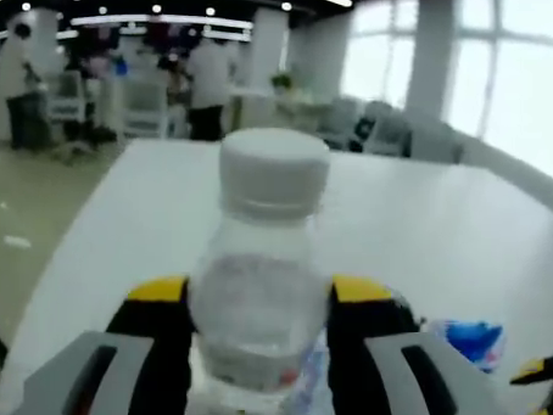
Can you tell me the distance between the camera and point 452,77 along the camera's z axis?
211.1 cm

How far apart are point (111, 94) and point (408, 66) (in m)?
3.903

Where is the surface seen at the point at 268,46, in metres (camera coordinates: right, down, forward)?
(-0.118, -3.409, 4.774)

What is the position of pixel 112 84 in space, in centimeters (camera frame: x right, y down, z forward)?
(-208.3, -150.9, 253.7)

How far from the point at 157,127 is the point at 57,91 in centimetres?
124.9

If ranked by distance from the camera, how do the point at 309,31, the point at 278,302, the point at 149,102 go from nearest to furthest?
the point at 278,302 → the point at 149,102 → the point at 309,31

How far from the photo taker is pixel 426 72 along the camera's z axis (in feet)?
8.022

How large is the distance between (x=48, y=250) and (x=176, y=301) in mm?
1727

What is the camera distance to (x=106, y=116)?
8.613 feet

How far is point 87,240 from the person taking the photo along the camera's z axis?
1.194 ft

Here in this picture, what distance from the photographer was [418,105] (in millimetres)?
2677

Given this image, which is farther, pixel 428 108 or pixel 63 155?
pixel 428 108

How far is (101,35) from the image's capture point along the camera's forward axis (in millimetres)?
2134

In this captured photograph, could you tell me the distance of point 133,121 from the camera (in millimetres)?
1997

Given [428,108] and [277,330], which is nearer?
[277,330]

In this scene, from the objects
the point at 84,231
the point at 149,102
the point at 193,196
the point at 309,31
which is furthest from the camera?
the point at 309,31

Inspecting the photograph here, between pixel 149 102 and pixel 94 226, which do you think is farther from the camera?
pixel 149 102

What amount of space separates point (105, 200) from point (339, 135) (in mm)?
2352

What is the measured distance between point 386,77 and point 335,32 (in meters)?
1.880

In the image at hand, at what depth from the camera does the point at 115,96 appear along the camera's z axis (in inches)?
102.23

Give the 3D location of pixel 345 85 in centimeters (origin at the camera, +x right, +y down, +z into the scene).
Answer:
(125.0, -208.8, 407.8)

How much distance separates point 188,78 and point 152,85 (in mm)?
540

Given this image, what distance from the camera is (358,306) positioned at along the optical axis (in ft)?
0.269
